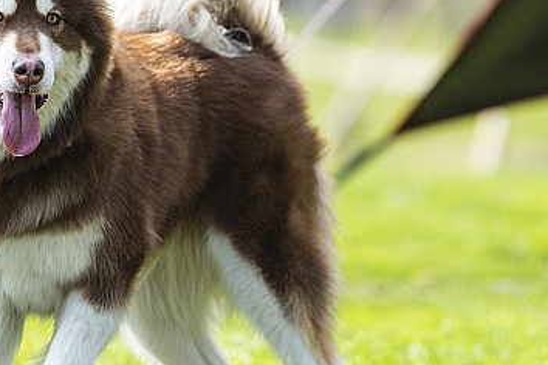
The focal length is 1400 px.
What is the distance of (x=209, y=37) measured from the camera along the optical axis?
4.45m

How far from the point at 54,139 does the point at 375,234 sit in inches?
226

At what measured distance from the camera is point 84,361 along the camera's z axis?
3824 millimetres

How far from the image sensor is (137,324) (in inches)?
176

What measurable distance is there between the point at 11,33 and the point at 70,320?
0.80 meters

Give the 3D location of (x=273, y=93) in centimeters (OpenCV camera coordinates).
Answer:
(0, -28, 439)

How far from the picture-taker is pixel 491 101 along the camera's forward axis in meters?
7.78

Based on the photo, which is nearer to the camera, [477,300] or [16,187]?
[16,187]

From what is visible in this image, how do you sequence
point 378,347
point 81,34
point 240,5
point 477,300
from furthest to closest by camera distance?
point 477,300
point 378,347
point 240,5
point 81,34

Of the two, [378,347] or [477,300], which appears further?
[477,300]

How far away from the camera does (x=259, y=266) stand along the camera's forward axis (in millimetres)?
4232

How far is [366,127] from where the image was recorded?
63.3ft

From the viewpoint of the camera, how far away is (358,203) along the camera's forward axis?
10.5 metres

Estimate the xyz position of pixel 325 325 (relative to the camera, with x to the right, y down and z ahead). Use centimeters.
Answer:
(16, 44, 437)

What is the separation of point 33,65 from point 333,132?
11.4 m

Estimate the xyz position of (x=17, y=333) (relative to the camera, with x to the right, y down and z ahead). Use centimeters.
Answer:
(-73, 43, 405)

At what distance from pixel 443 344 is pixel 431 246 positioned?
2.85 metres

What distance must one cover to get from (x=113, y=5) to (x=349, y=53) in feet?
66.4

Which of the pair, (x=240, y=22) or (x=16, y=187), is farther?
(x=240, y=22)

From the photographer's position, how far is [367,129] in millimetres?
19385

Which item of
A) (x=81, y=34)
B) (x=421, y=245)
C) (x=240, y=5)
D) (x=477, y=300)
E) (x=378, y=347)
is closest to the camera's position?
(x=81, y=34)

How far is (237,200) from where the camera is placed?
4.24 metres

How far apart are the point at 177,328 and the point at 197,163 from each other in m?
0.60
